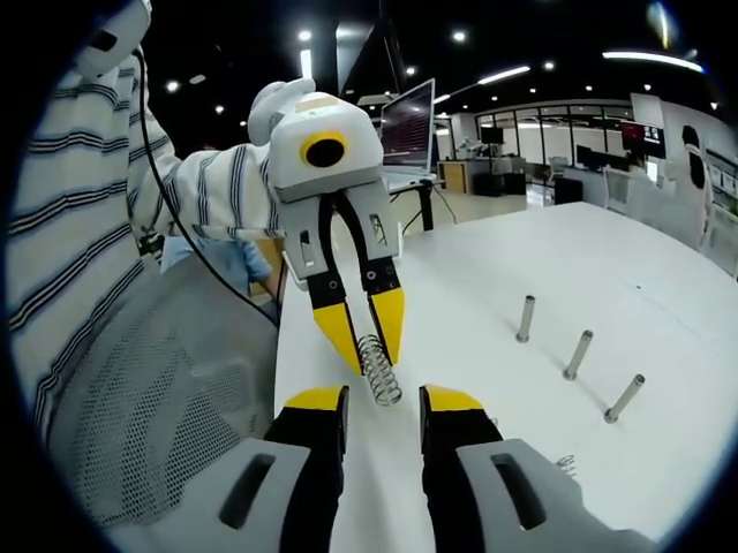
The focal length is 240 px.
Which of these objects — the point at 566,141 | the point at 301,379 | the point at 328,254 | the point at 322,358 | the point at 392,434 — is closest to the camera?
the point at 328,254

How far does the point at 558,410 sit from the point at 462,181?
16.946 feet

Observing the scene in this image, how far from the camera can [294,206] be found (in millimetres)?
163

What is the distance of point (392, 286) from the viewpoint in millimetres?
154

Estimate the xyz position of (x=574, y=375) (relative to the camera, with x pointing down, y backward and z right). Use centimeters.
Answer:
(9.8, -17.9, 20.4)

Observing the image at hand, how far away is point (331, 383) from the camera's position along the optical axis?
24.7 cm

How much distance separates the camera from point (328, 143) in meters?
0.12

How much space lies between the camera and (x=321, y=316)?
146mm

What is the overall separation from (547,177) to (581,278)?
17.331ft

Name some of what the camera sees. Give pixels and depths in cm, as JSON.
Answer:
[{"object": "pins", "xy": [577, 354], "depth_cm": 16.7}]

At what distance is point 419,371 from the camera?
243mm

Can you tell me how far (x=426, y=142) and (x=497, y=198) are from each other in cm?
436.5

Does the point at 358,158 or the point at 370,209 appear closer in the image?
the point at 358,158

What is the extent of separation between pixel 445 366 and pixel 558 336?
0.492ft

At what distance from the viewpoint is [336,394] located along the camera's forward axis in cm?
9.6

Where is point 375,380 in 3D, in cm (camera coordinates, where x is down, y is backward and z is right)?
(5.7, -13.2, -0.2)

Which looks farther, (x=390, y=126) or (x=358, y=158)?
(x=390, y=126)

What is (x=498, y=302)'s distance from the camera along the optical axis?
319mm
